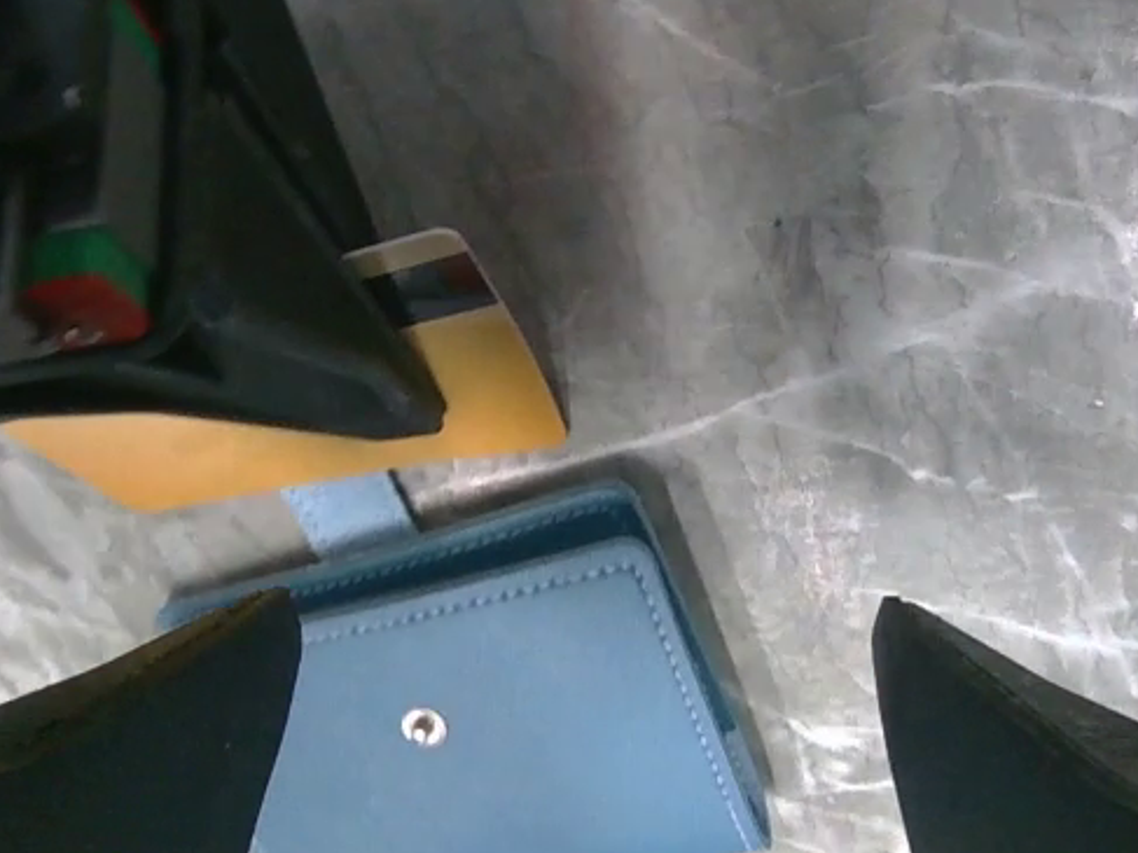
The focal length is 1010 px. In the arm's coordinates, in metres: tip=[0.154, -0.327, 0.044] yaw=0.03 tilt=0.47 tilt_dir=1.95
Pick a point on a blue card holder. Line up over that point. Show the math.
Blue card holder: pixel (512, 741)
Going straight down, the gripper lands at: (607, 558)
Error right in the picture ≈ -0.017 m
Error up in the picture ≈ -0.041 m
Picture right, in the arm's axes = (cos(yaw), sin(yaw)) = (cos(0.03), sin(0.03)) = (1.000, 0.030)
Picture up, in the arm's axes = (-sin(yaw), cos(yaw)) = (-0.030, 1.000)
Move = error right × picture right + error up × picture up = -0.017 × (1.000, 0.030) + (-0.041) × (-0.030, 1.000) = (-0.016, -0.042) m
New position = tip + move = (0.154, -0.327) + (-0.016, -0.042) = (0.138, -0.369) m
Distance to move = √((-0.016)² + (-0.042)²) = 0.045 m
Lined up before moving (within 0.02 m)? 0.045 ≥ 0.02, so no
